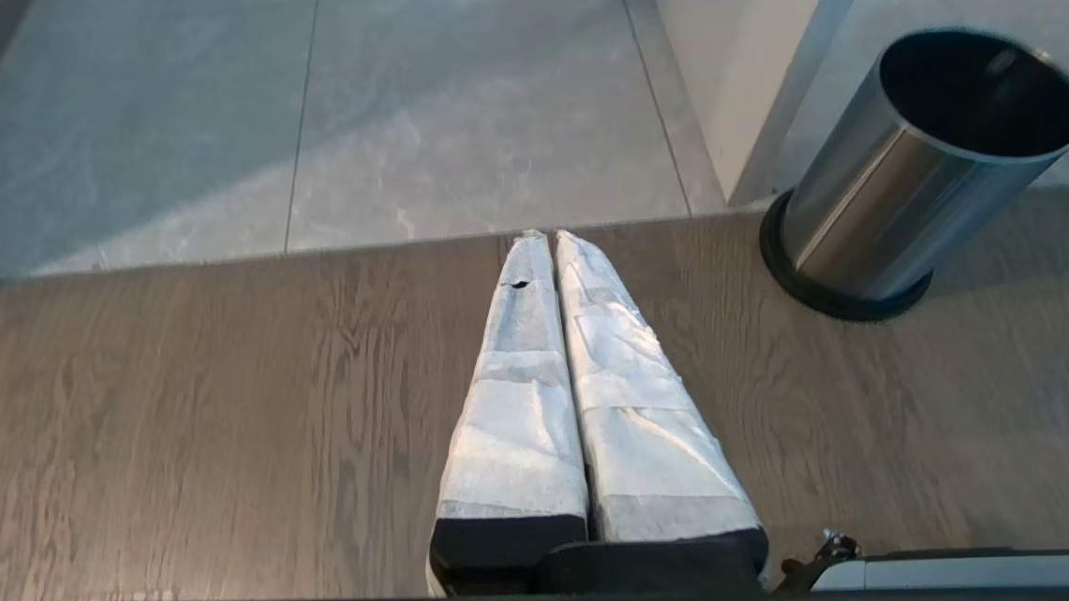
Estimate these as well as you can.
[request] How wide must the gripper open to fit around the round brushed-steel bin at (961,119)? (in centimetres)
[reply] Approximately 19.6 cm
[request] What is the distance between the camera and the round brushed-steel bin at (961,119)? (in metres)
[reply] Approximately 0.719 m
